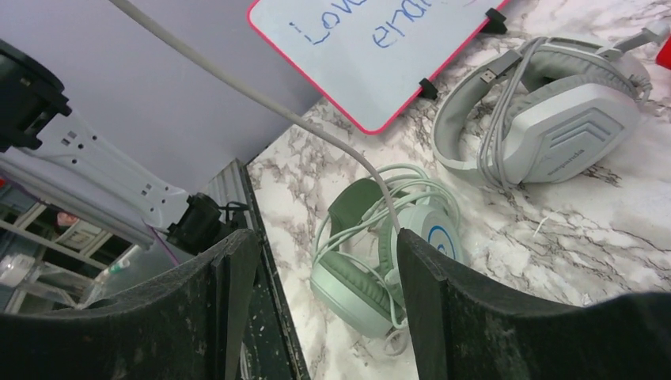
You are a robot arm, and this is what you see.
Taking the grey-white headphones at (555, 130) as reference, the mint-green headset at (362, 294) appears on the left side in the photo.
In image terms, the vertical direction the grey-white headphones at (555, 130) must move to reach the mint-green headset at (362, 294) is down.
